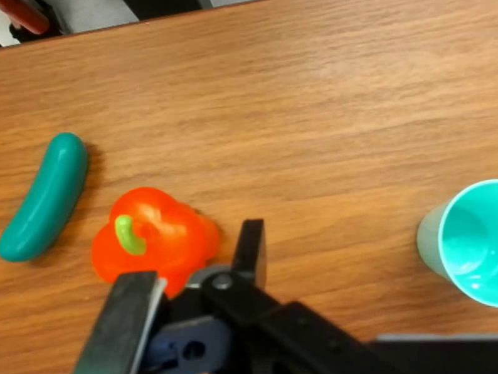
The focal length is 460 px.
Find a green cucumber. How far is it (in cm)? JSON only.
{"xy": [42, 201], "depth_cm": 23.3}
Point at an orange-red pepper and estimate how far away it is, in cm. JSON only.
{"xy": [157, 239], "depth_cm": 19.4}
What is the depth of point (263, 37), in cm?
26.1
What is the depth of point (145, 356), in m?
0.090
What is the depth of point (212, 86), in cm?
25.9
